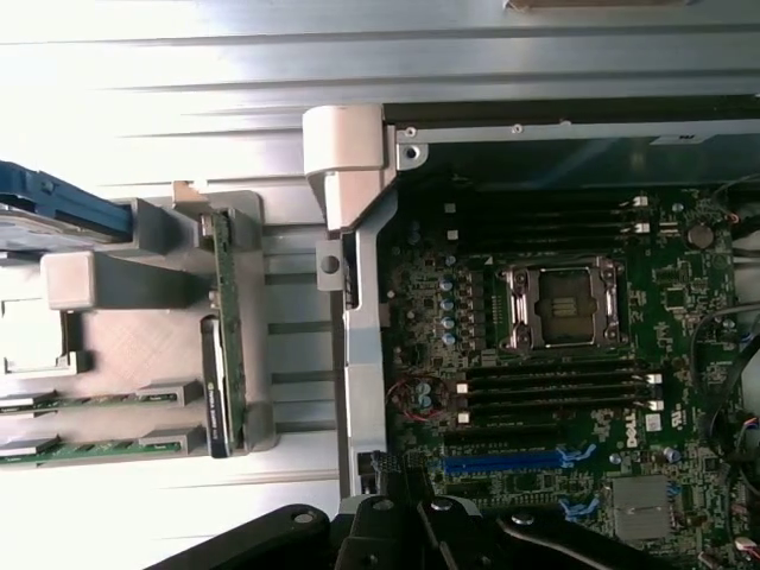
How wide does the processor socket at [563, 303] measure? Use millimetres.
Maybe 86 mm.
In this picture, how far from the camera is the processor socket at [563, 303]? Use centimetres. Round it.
It's roughly 36 cm from the lens.
